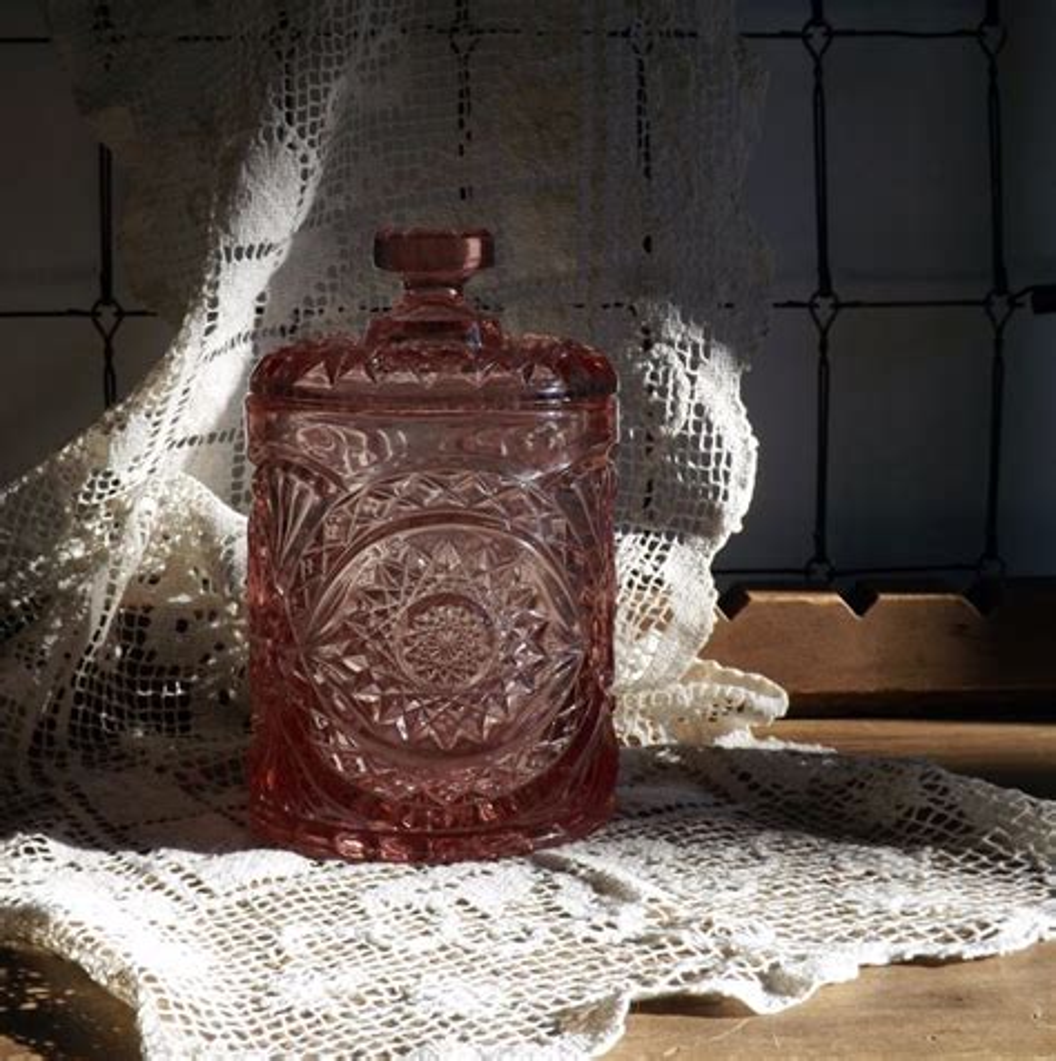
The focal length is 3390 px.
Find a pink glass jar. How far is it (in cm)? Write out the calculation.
Location: (431, 578)
Edges: (426, 859), (440, 230)
Apparent size = √((440 - 426)² + (859 - 230)²) = 629 px
Physical size ≈ 18.8 cm
Depth = focal length × physical size / apparent size = 3390 × 18.8 / 629 = 101.3 cm
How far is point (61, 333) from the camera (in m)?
1.172
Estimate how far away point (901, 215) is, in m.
1.200
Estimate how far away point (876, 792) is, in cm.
102.6
